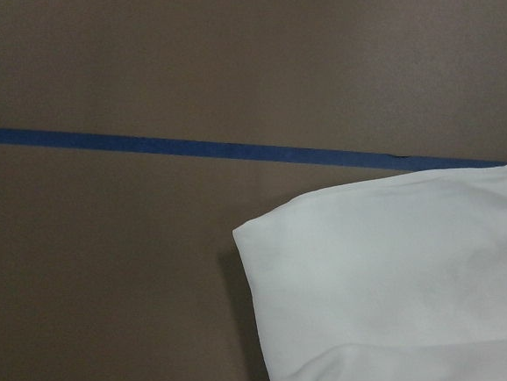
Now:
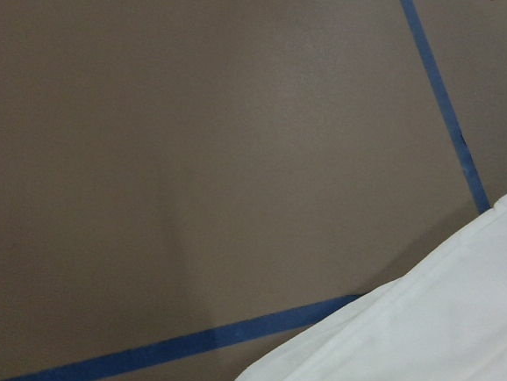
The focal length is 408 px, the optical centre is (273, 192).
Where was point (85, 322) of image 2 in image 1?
[181, 111]
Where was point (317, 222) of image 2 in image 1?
[376, 88]
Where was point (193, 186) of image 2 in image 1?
[281, 36]
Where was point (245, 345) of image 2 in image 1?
[292, 161]
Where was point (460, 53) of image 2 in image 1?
out of view
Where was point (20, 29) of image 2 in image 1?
out of view
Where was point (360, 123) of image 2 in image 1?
[437, 19]
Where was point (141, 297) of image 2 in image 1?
[224, 105]
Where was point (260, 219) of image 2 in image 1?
[329, 74]
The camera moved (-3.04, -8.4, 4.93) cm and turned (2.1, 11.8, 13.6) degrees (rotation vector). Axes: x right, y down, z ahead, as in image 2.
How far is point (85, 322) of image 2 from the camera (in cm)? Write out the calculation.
Same point in image 1: (181, 111)
Lens distortion: small
Corrected for the turn = (181, 111) rotated by (-2.1, -11.8, -13.6) degrees = (72, 157)
Parallax in y = 157 − 322 = -165 px
Pixels from centre = 157 − 192 = -35 px
Depth = (focal length × move down − pixels from centre × move ahead) ÷ parallax = (408 × (-8.4) − (-35) × 4.93) ÷ (-165) = (-3427.2 − (-172.55)) ÷ (-165) = -3254.65 ÷ (-165) = 19.7 cm
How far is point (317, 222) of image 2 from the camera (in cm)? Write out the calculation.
Same point in image 1: (376, 88)
Lens distortion: small
Corrected for the turn = (376, 88) rotated by (-2.1, -11.8, -13.6) degrees = (266, 95)
Parallax in y = 95 − 222 = -127 px
Pixels from centre = 95 − 192 = -97 px
Depth = (focal length × move down − pixels from centre × move ahead) ÷ parallax = (408 × (-8.4) − (-97) × 4.93) ÷ (-127) = (-3427.2 − (-478.21)) ÷ (-127) = -2948.99 ÷ (-127) = 23.2 cm
